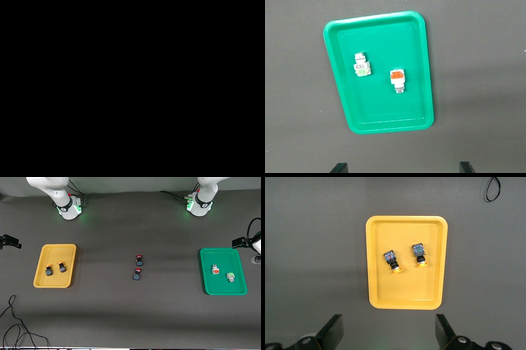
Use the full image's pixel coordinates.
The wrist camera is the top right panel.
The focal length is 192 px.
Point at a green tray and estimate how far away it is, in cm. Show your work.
Pixel: (386, 110)
Opposite edges: (372, 15), (387, 132)
Size in the image = sqrt((387 - 372)^2 + (132 - 15)^2) = 118 px
Actual size ≈ 33.3 cm
Distance from the camera = focal length * actual size / size in the image = 192 * 33.3 / 118 = 54.2 cm
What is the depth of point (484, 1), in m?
0.472
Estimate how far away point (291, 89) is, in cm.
58.0
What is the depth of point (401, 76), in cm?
52.4
